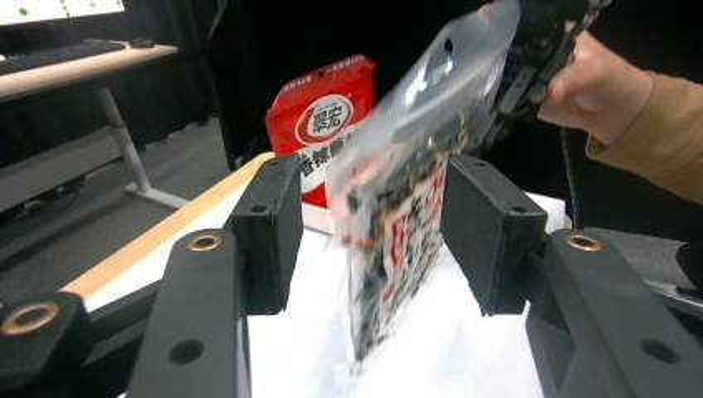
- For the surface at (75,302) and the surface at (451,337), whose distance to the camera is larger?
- the surface at (451,337)
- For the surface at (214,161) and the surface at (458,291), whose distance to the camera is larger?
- the surface at (214,161)
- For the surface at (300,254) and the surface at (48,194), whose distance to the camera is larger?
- the surface at (48,194)
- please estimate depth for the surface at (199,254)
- 7.1 cm
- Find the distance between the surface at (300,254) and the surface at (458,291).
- 19.8 cm
